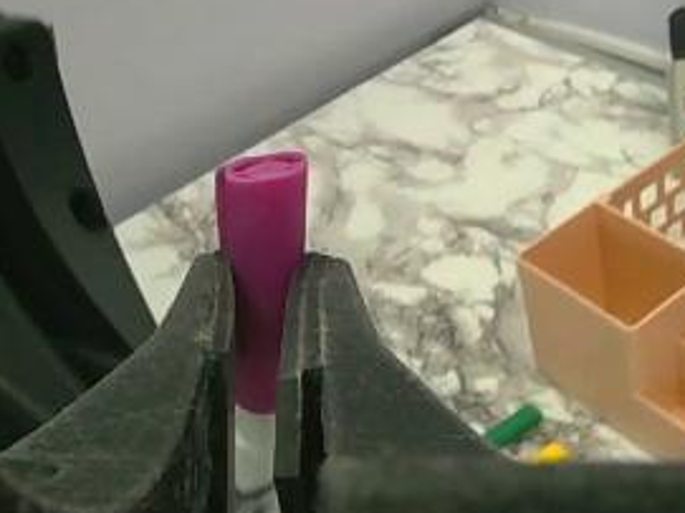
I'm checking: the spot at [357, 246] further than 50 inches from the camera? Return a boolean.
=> false
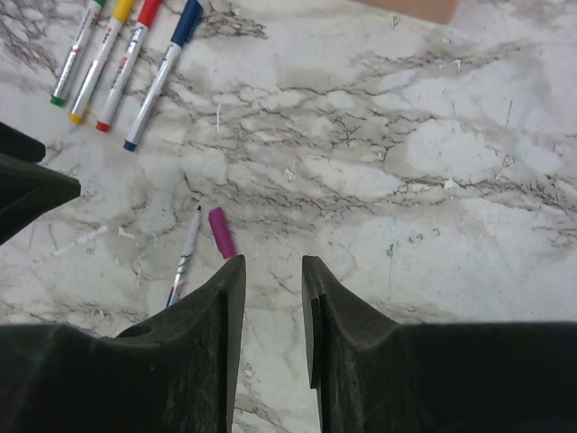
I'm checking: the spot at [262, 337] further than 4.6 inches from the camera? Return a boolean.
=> true
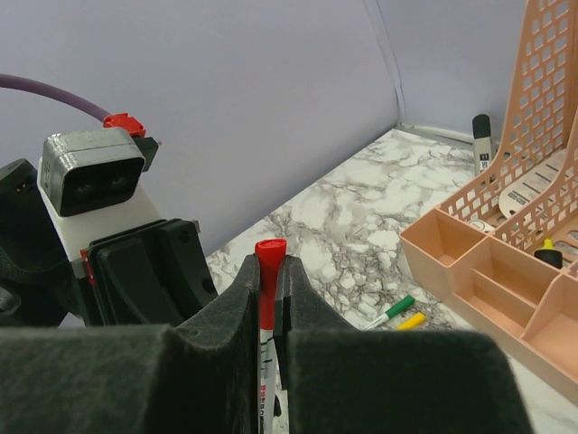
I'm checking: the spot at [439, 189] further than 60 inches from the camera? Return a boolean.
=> false
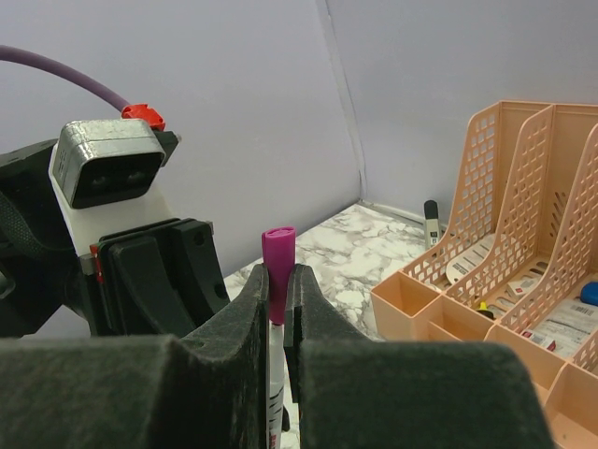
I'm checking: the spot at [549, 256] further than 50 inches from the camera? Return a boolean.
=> false
